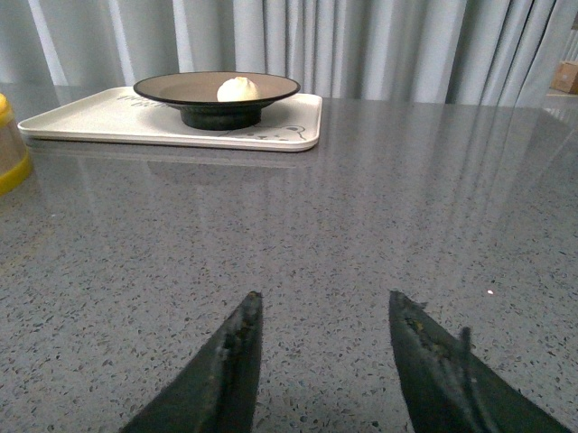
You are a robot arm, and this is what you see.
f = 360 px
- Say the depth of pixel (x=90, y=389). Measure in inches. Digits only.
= 6.2
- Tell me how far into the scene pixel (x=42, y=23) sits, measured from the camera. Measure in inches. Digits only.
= 26.5
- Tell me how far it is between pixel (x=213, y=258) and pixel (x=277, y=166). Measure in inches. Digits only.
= 6.8
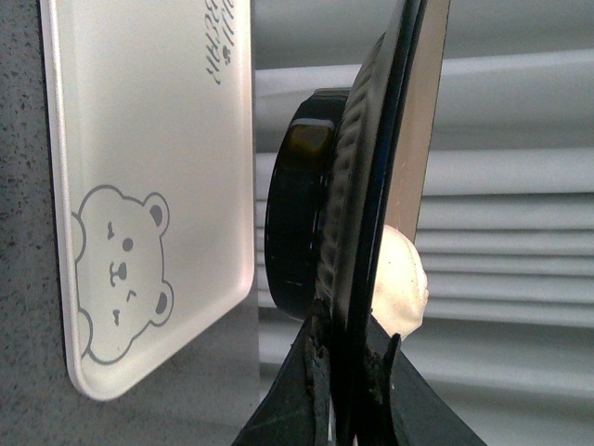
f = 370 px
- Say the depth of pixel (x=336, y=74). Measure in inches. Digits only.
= 17.7
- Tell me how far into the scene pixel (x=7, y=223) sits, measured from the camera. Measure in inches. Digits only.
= 6.7
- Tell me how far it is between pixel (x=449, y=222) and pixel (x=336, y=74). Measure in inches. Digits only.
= 8.8
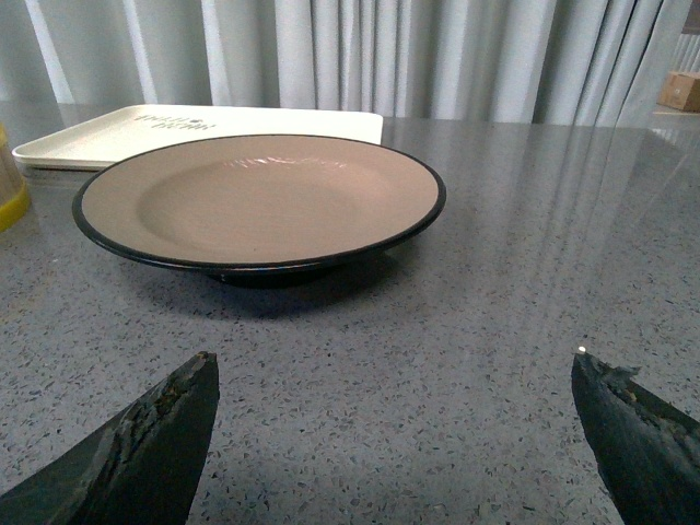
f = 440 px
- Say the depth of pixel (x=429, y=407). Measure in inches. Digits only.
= 7.3
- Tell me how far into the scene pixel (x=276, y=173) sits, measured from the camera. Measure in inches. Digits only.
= 13.9
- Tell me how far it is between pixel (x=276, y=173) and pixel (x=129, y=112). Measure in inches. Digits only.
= 17.7
